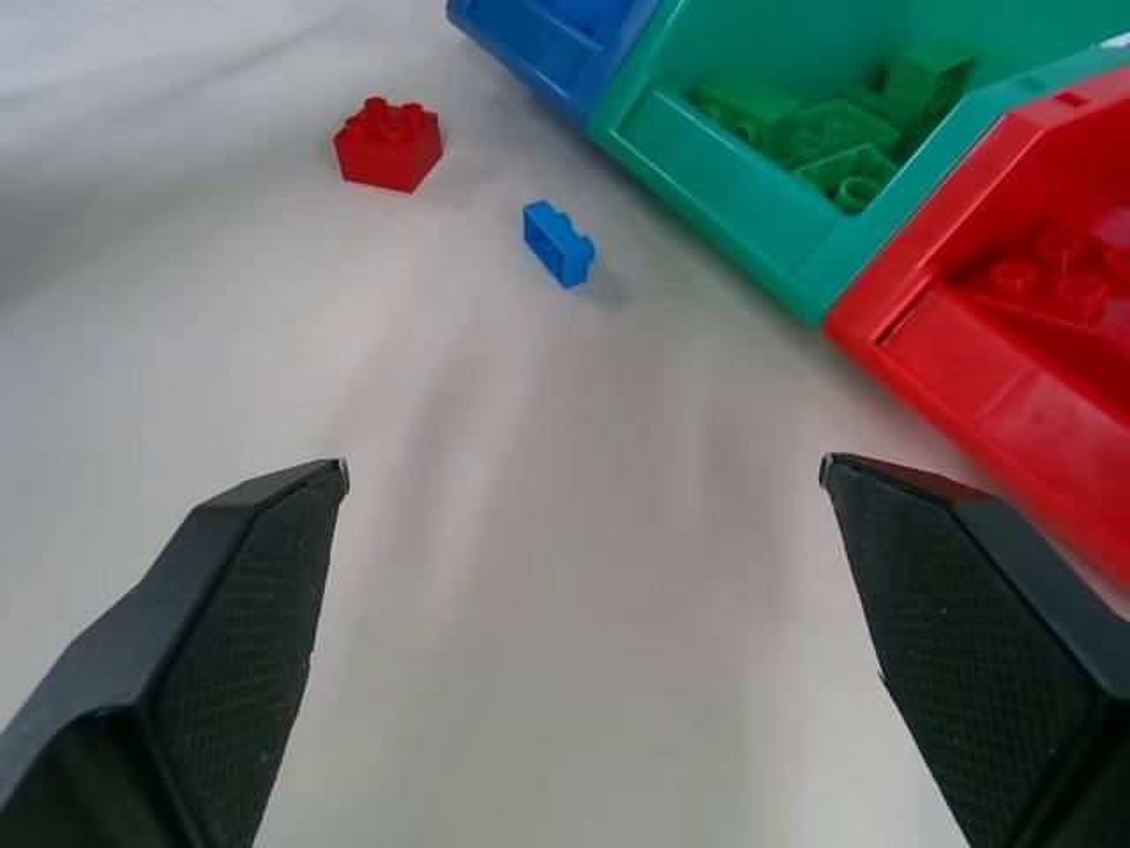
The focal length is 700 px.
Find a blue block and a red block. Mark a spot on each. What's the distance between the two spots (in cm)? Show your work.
Blue block: pixel (551, 237), depth ≈ 23.2 cm
Red block: pixel (385, 145), depth ≈ 26.2 cm
Difference across the image ≈ 7.6 cm
Depth difference = 26.2 - 23.2 = 3.0 cm
Total distance = √(difference across the image² + depth difference²) = √(7.6² + 3.0²) = 8.2 cm
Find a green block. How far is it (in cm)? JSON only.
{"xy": [708, 177], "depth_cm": 22.0}
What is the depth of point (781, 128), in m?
0.23
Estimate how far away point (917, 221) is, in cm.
17.2
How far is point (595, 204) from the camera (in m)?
0.27
